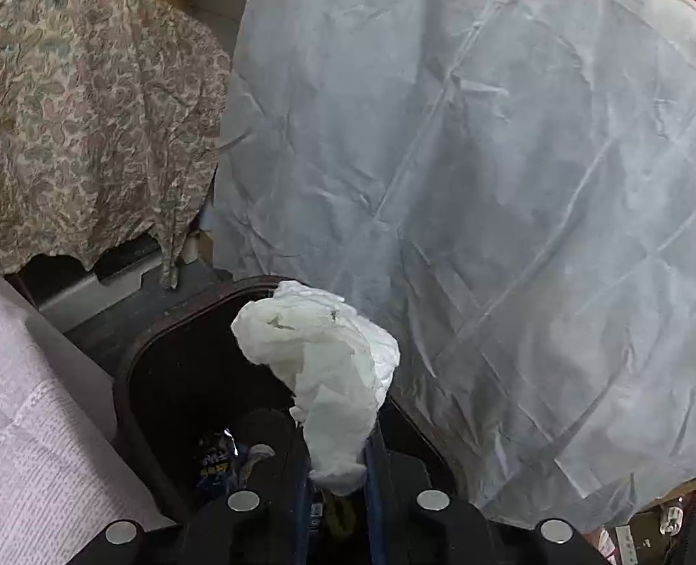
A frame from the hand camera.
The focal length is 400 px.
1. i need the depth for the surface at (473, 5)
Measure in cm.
26.8 centimetres.
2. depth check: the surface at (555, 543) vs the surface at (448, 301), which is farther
The surface at (448, 301).
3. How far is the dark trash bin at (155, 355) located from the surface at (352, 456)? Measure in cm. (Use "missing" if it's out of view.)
28.9 centimetres.
